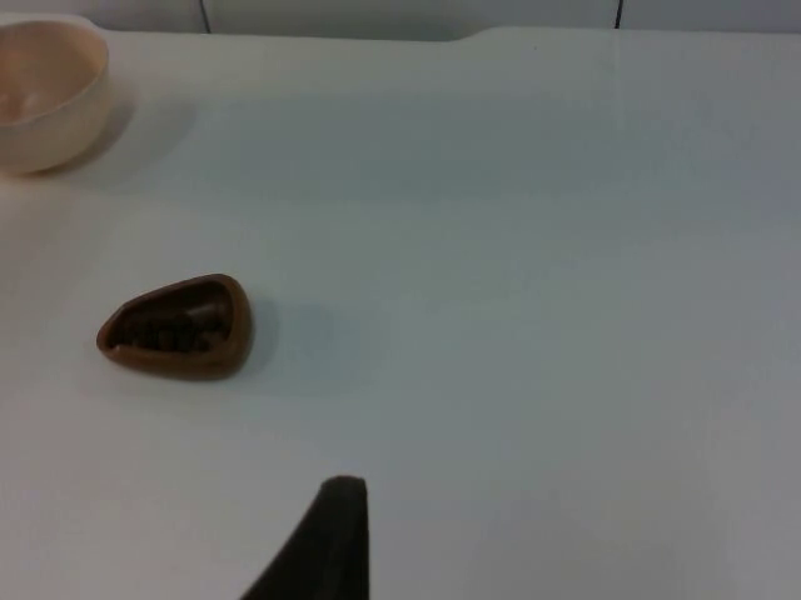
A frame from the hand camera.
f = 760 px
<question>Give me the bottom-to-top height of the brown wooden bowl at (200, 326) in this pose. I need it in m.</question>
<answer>about 0.022 m</answer>
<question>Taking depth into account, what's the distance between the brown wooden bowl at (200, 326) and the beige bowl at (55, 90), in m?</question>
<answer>about 0.300 m</answer>
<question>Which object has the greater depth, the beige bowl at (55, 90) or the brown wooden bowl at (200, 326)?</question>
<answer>the beige bowl</answer>
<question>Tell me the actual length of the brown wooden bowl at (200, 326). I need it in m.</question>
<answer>about 0.094 m</answer>
